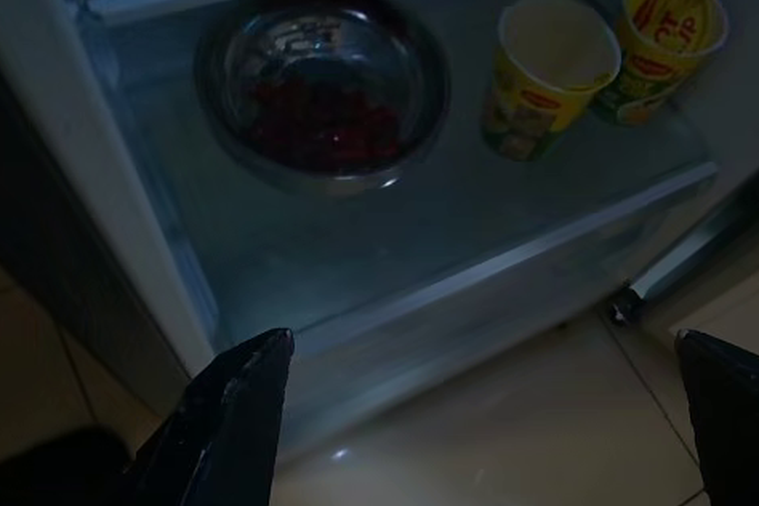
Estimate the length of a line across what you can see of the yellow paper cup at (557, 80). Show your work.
Real size ≈ 7.6 cm
Endpoints: (494, 69), (599, 88)
Size in pixels = √((599 - 494)² + (88 - 69)²) = 107 px
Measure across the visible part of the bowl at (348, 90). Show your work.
Real size ≈ 17.0 cm
Endpoints: (197, 90), (447, 90)
Size in pixels = 447 - 197 = 250 px
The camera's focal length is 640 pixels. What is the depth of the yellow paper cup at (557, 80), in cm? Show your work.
Distance = focal length · real size / size in pixels = 640 · 7.6 / 107 = 45.5 cm
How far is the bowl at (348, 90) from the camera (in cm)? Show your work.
Distance = focal length · real size / size in pixels = 640 · 17.0 / 250 = 43.5 cm
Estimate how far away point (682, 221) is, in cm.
64.7
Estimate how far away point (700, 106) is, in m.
0.56
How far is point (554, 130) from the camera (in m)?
0.48
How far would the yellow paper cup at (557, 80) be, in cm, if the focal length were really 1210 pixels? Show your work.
Distance = focal length · real size / size in pixels = 1210 · 7.6 / 107 = 85.9 cm
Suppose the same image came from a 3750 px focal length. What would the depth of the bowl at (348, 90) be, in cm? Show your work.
Distance = focal length · real size / size in pixels = 3750 · 17.0 / 250 = 255.0 cm
